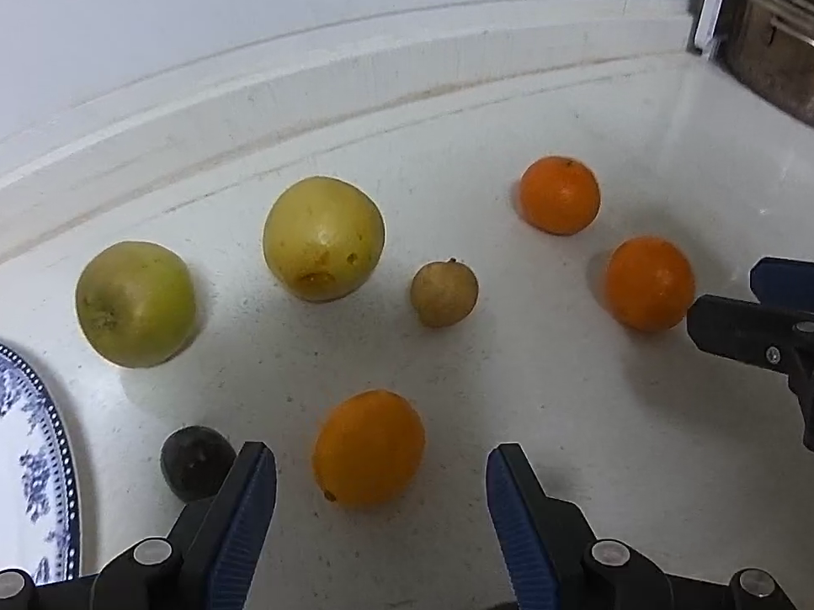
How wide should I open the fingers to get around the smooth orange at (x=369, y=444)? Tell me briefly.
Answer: Roughly 0.031 m.
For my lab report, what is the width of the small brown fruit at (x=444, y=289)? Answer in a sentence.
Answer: It measures about 0.026 m.
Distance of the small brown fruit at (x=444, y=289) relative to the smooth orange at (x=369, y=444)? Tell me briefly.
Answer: 0.071 m
